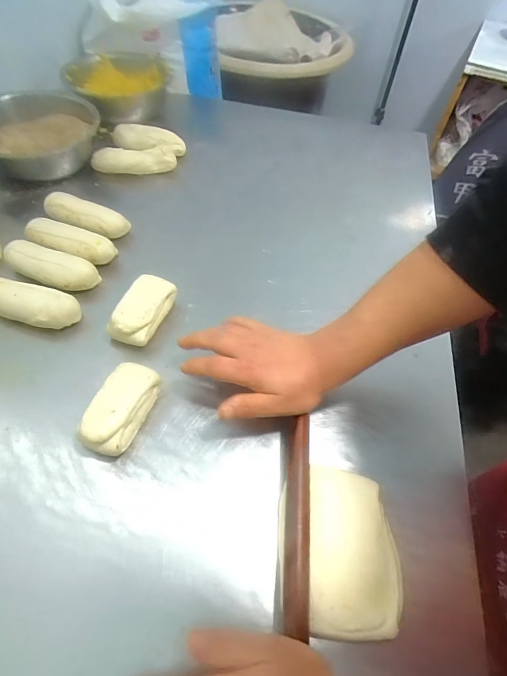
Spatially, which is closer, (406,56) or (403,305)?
(403,305)

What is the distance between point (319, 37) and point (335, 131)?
2.762 feet

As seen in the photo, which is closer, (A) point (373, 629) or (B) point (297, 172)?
(A) point (373, 629)

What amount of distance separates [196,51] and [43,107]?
0.402 meters

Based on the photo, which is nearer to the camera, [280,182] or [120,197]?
[120,197]

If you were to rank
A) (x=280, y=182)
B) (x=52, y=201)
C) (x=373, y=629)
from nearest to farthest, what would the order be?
1. (x=373, y=629)
2. (x=52, y=201)
3. (x=280, y=182)

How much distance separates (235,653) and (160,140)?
0.725m

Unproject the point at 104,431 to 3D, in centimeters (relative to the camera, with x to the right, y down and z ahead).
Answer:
(-14.3, 8.9, 37.4)

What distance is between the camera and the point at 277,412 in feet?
1.256

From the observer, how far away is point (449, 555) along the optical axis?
465 mm

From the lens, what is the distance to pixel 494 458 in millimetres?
1303

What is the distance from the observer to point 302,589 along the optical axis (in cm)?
33.4

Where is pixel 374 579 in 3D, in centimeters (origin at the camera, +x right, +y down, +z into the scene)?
(10.5, 21.0, 33.9)

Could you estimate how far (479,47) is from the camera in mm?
1203

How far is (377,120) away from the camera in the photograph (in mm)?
1713

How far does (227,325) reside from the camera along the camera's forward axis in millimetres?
434

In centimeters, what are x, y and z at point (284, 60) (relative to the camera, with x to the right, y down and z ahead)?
(9.6, -84.7, 119.1)

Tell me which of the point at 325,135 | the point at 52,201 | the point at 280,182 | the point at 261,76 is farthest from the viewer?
the point at 261,76

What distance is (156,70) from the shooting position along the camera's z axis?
2.537ft

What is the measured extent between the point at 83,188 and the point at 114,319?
32.1cm

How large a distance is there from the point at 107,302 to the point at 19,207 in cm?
25.4

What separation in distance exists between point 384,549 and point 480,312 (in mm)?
227

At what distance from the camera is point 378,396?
54.3cm
